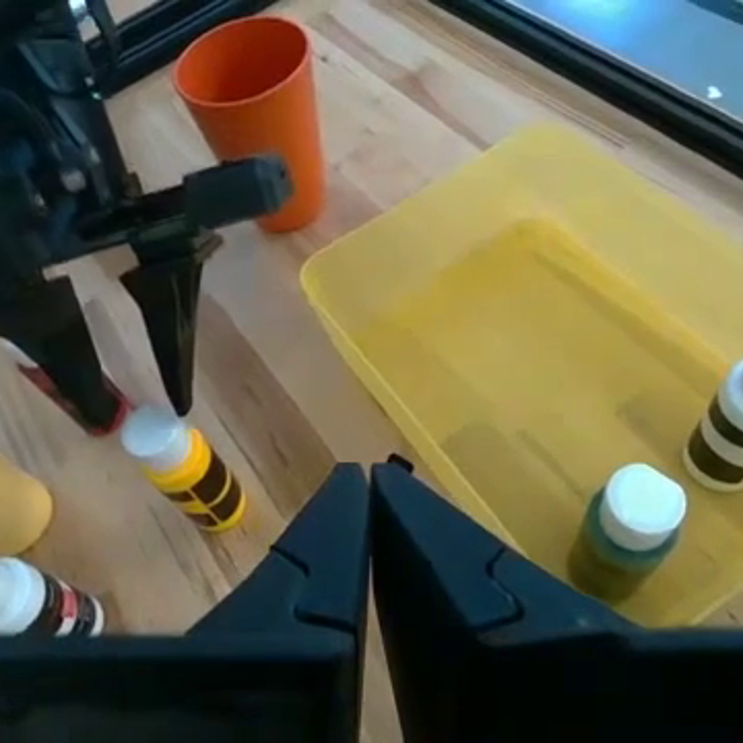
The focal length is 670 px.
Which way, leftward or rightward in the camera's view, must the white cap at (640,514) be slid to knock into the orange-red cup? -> leftward
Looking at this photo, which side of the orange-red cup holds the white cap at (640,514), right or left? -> right
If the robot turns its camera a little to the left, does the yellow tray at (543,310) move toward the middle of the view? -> no
